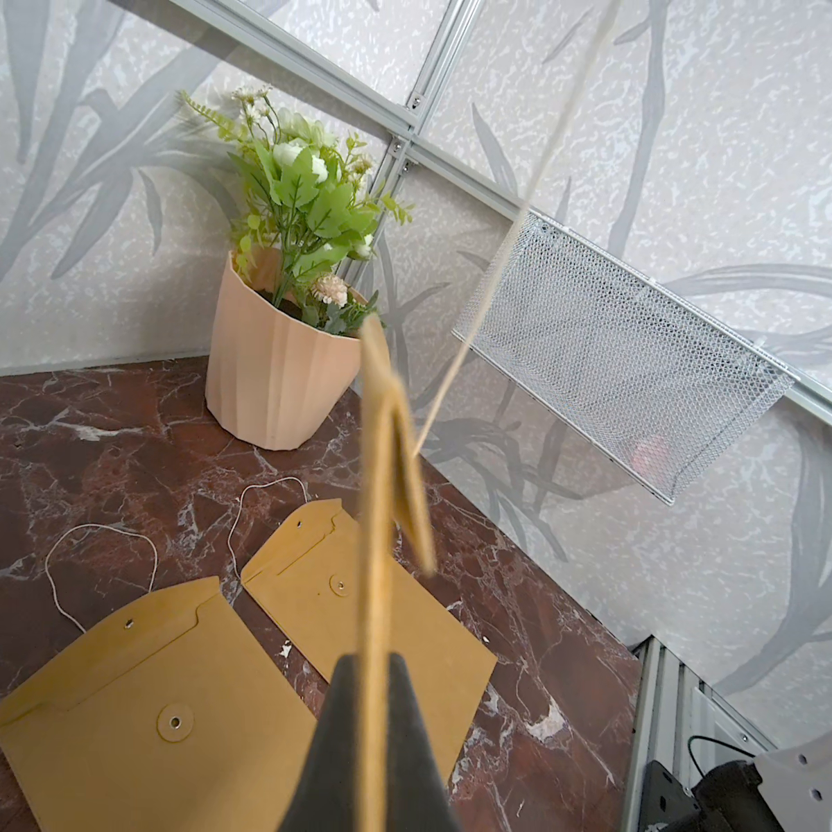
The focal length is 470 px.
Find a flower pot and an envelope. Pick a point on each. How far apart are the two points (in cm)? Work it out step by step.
Flower pot: pixel (284, 368), depth ~ 51.6 cm
Envelope: pixel (159, 729), depth ~ 32.4 cm
Gap in the image plane ~ 25.8 cm
Depth gap = 51.6 - 32.4 = 19.2 cm
Distance = sqrt(gap in the image plane**2 + depth gap**2) = sqrt(25.8**2 + 19.2**2) = 32.2 cm
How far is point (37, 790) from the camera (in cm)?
27.4
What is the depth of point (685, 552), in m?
0.646
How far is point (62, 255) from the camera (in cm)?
51.0
